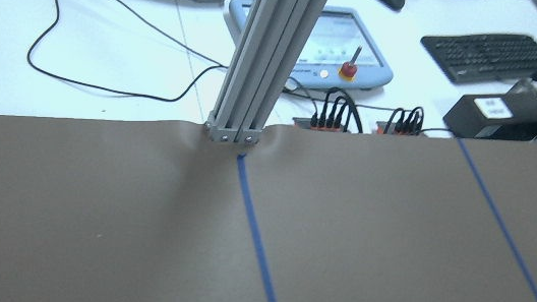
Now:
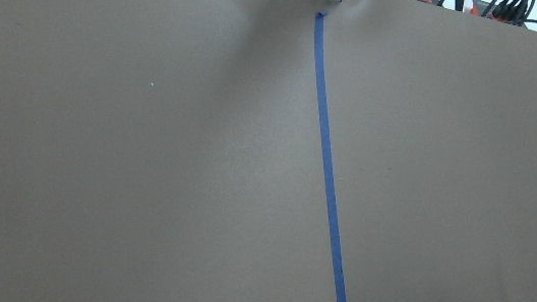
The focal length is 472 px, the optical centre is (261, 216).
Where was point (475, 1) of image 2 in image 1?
[378, 123]
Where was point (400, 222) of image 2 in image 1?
out of view
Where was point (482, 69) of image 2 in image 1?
[390, 176]
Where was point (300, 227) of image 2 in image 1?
out of view
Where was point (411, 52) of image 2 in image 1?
[325, 172]
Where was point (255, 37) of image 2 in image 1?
[187, 183]
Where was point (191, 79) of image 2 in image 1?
[134, 226]
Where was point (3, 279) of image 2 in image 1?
out of view
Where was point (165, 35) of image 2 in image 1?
[107, 194]
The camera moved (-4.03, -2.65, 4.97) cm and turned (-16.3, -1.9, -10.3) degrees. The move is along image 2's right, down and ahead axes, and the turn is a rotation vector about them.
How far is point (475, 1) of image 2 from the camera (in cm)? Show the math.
Same point in image 1: (378, 123)
Lens distortion: small
With the camera's turn undone = (378, 123) rotated by (16.3, 1.9, 10.3) degrees = (437, -2)
Parallax in x = 437 - 475 = -38 px
Pixels from centre = 437 - 261 = 176 px
Depth = (focal length × move right - pixels from centre × move ahead) / parallax = (472 × (-4.03) - 176 × 4.97) / (-38) = (-1902.16 - 874.72) / (-38) = -2776.88 / (-38) = 73.1 cm
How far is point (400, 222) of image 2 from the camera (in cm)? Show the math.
Same point in image 1: out of view, so can't triangulate
Estimated depth ≈ 48.2 cm
